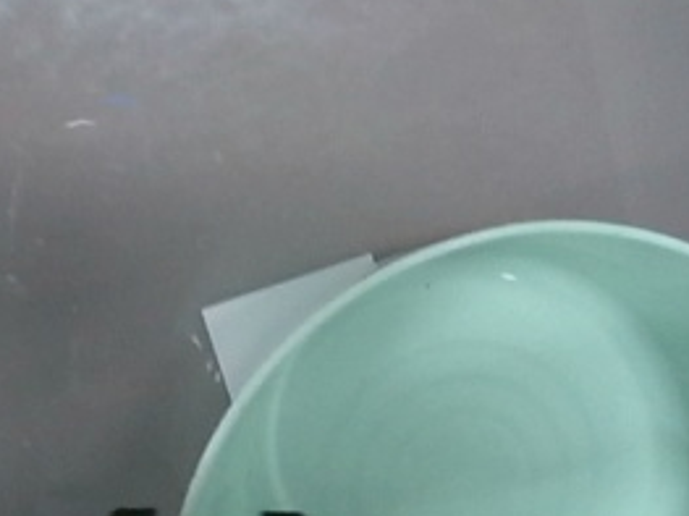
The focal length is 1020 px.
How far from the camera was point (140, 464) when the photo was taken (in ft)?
0.66

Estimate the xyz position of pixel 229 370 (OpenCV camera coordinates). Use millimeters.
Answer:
(-23, 22, 201)

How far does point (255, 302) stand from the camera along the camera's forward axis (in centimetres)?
19.9

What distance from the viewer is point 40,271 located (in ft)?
0.62

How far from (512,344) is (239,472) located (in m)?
0.06

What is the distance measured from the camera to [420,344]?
20.5 cm

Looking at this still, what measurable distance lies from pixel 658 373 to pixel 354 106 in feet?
0.26

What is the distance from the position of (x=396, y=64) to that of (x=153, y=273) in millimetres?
62

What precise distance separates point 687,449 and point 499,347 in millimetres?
43

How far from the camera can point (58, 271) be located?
19.1 cm

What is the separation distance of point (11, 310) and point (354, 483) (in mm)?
77

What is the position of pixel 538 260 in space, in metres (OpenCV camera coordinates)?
(0.035, 0.000, 0.192)

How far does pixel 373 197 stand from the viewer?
0.20m

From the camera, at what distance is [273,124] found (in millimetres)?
193

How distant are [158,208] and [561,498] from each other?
0.335 feet

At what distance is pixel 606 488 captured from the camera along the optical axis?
0.709 ft

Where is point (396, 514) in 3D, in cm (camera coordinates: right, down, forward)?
(1.0, 5.2, 21.2)

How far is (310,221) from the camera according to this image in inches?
7.82
